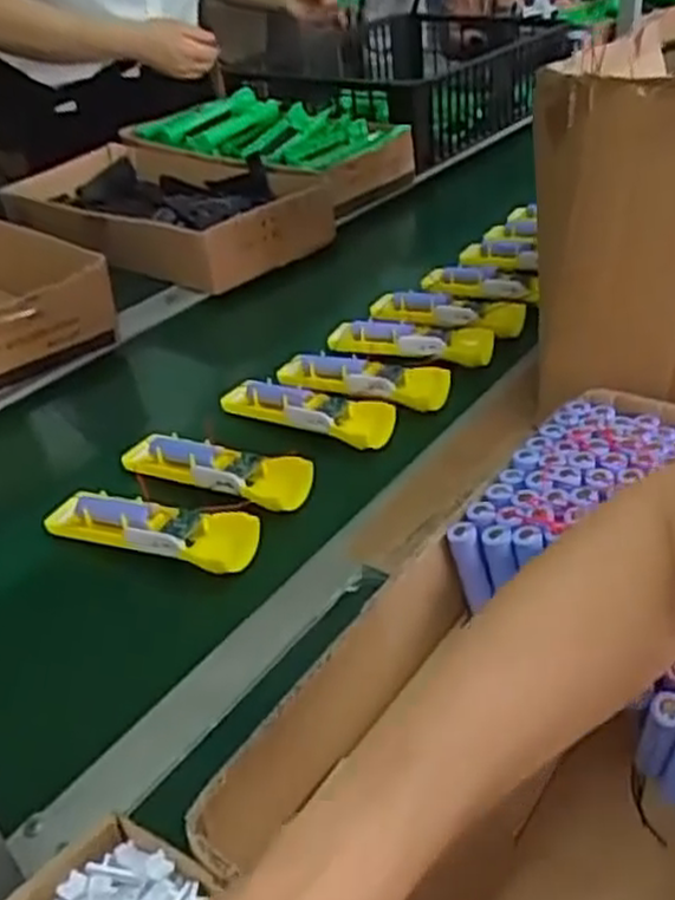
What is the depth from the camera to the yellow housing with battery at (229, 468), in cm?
68.9
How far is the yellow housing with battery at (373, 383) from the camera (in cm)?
78.9
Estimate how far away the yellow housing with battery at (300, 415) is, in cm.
75.8
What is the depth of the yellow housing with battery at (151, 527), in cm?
63.2
